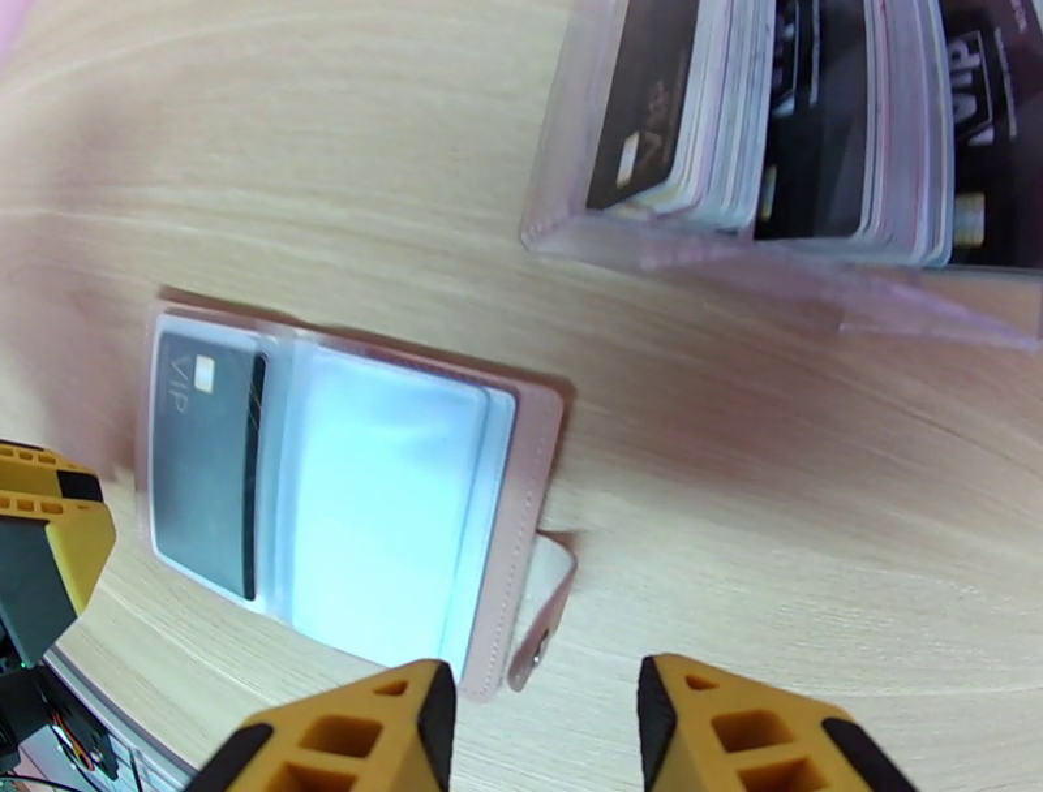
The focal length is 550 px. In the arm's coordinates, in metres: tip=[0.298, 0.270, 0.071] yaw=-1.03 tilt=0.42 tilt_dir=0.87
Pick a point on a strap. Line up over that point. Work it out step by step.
Strap: at (552, 567)
Spot straight below the gripper: (578, 561)
Gap right in the picture ≈ -0.007 m
Gap up in the picture ≈ -0.003 m
Picture right, in the arm's axes = (cos(yaw), sin(yaw)) = (cos(-1.03), sin(-1.03)) = (0.515, -0.857)
Picture up, in the arm's axes = (-sin(yaw), cos(yaw)) = (0.857, 0.515)
Move = gap right × picture right + gap up × picture up = -0.007 × (0.515, -0.857) + (-0.003) × (0.857, 0.515) = (-0.006, 0.004) m
Goal = tip + move = (0.298, 0.270) + (-0.006, 0.004) = (0.292, 0.274) m
Length of the move = √((-0.006)² + 0.004²) = 0.007 m
Lined up already (within 0.02 m)? 0.007 < 0.02, so yes
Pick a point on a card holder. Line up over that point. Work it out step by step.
Card holder: at (350, 485)
Spot straight below the gripper: (578, 561)
Gap right in the picture ≈ -0.069 m
Gap up in the picture ≈ 0.021 m
Picture right, in the arm's axes = (cos(yaw), sin(yaw)) = (cos(-1.03), sin(-1.03)) = (0.515, -0.857)
Picture up, in the arm's axes = (-sin(yaw), cos(yaw)) = (0.857, 0.515)
Move = gap right × picture right + gap up × picture up = -0.069 × (0.515, -0.857) + 0.021 × (0.857, 0.515) = (-0.018, 0.070) m
Goal = tip + move = (0.298, 0.270) + (-0.018, 0.070) = (0.280, 0.340) m
Length of the move = √((-0.018)² + 0.070²) = 0.072 m
Lined up already (within 0.02 m)? 0.072 ≥ 0.02, so no
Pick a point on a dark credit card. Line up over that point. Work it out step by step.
Dark credit card: at (207, 383)
Spot straight below the gripper: (578, 561)
Gap right in the picture ≈ -0.117 m
Gap up in the picture ≈ 0.053 m
Picture right, in the arm's axes = (cos(yaw), sin(yaw)) = (cos(-1.03), sin(-1.03)) = (0.515, -0.857)
Picture up, in the arm's axes = (-sin(yaw), cos(yaw)) = (0.857, 0.515)
Move = gap right × picture right + gap up × picture up = -0.117 × (0.515, -0.857) + 0.053 × (0.857, 0.515) = (-0.015, 0.128) m
Goal = tip + move = (0.298, 0.270) + (-0.015, 0.128) = (0.283, 0.398) m
Length of the move = √((-0.015)² + 0.128²) = 0.129 m
Lined up already (within 0.02 m)? 0.129 ≥ 0.02, so no
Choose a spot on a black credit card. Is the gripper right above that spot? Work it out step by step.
Black credit card: at (816, 158)
Spot straight below the gripper: (578, 561)
Gap right in the picture ≈ 0.047 m
Gap up in the picture ≈ 0.092 m
Picture right, in the arm's axes = (cos(yaw), sin(yaw)) = (cos(-1.03), sin(-1.03)) = (0.515, -0.857)
Picture up, in the arm's axes = (-sin(yaw), cos(yaw)) = (0.857, 0.515)
Move = gap right × picture right + gap up × picture up = 0.047 × (0.515, -0.857) + 0.092 × (0.857, 0.515) = (0.103, 0.007) m
Goal = tip + move = (0.298, 0.270) + (0.103, 0.007) = (0.401, 0.277) m
Length of the move = √(0.103² + 0.007²) = 0.103 m
Lined up (within 0.02 m)? 0.103 ≥ 0.02, so no
